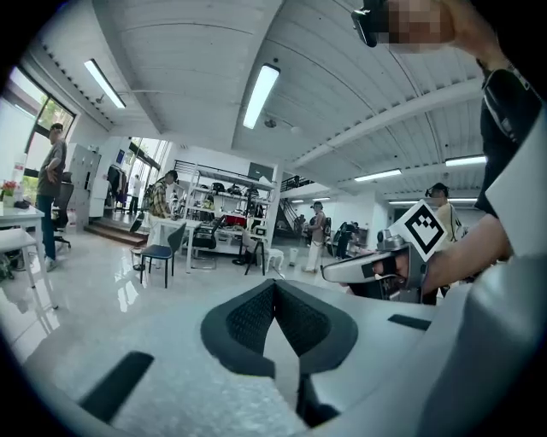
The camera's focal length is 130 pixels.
how far away is point x=248, y=130 from the camera in this shot
[cm] No need to be exact. Use a full sentence. The camera sees point x=248, y=130 at a depth of 255 cm.
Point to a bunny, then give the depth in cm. I can't spot any bunny.
Distance between the chair at x=163, y=252 and point x=186, y=272 please
[cm] No need to be exact. Use a full sentence. The actual distance between the chair at x=163, y=252 and point x=186, y=272 is close to 64 cm.
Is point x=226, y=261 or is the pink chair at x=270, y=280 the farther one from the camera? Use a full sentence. This image doesn't seem to have a pink chair in it.
